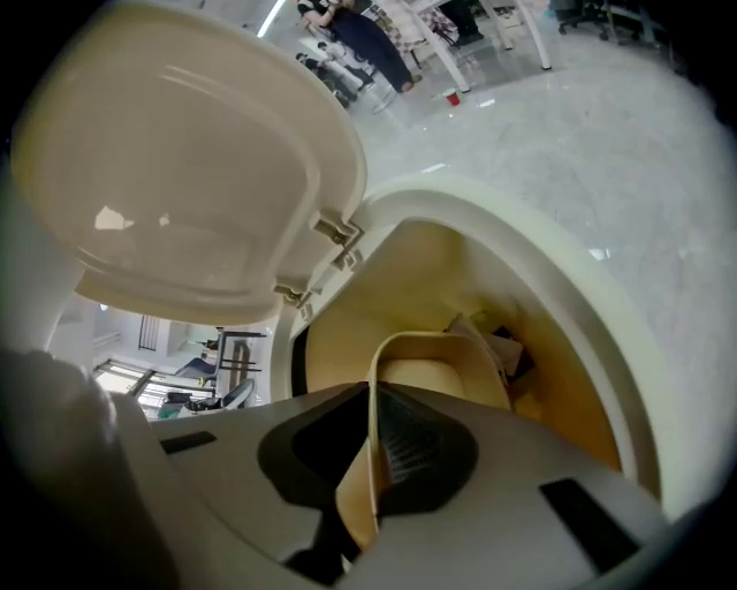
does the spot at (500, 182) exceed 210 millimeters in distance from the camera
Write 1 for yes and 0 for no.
1

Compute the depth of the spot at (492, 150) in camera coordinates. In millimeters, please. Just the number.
423

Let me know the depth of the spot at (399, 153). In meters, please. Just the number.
0.788

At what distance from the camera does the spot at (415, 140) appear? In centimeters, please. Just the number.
72.5

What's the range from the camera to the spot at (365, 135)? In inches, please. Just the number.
48.6

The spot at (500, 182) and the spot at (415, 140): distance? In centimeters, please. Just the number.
60.7

